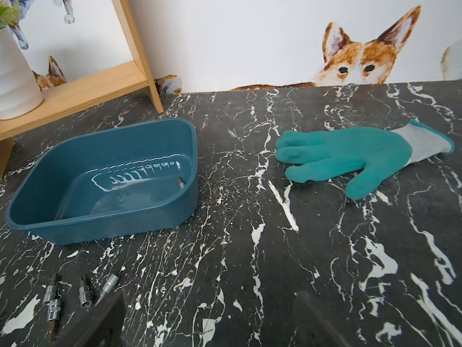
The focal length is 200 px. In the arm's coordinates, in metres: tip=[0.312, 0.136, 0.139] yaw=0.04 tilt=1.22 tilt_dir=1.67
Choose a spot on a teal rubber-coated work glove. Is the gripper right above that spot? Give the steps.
Teal rubber-coated work glove: pixel (346, 158)
Going straight down, the gripper lands at: (233, 345)
Gap right in the picture ~ 0.171 m
Gap up in the picture ~ 0.190 m
Picture right, in the arm's axes = (cos(yaw), sin(yaw)) = (cos(0.04), sin(0.04)) = (0.999, 0.040)
Picture up, in the arm's axes = (-sin(yaw), cos(yaw)) = (-0.040, 0.999)
Move = gap right * picture right + gap up * picture up = 0.171 * (0.999, 0.040) + 0.190 * (-0.040, 0.999) = (0.163, 0.197) m
New position = tip + move = (0.312, 0.136) + (0.163, 0.197) = (0.475, 0.333) m
Distance to move = sqrt(0.163**2 + 0.197**2) = 0.256 m
Lined up (within 0.02 m)? 0.256 >= 0.02, so no
